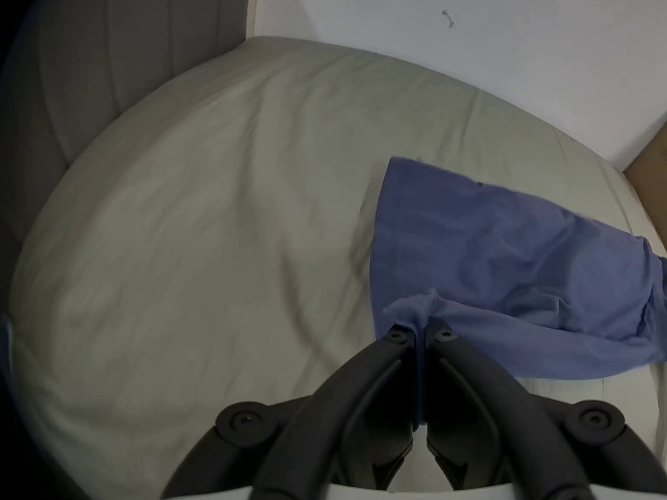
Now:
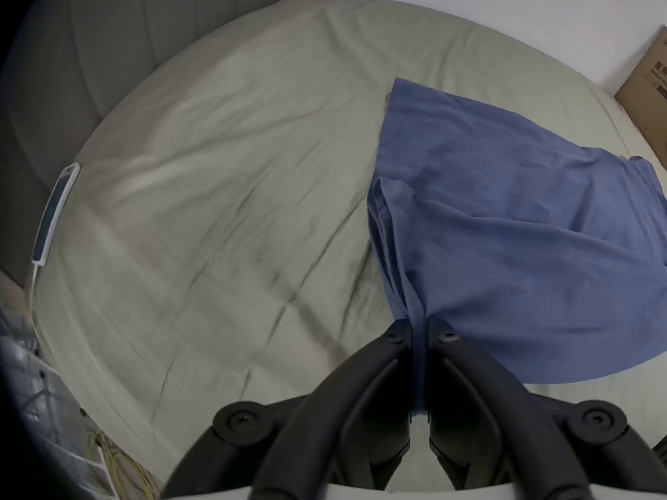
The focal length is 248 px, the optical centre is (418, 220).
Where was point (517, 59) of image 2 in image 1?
[529, 156]
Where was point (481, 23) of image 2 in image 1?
[483, 87]
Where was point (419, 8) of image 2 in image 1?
[406, 66]
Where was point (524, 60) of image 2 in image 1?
[537, 155]
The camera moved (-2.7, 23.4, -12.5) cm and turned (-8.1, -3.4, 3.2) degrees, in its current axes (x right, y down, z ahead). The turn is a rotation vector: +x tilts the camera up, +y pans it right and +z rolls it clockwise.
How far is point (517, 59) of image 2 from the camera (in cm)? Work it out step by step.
Match in image 1: (529, 156)
Lens distortion: too large to triangulate
Depth by eye: about 55.2 cm
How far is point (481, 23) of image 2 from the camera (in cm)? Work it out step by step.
Match in image 1: (483, 87)
Lens distortion: too large to triangulate
Depth by eye: about 72.8 cm
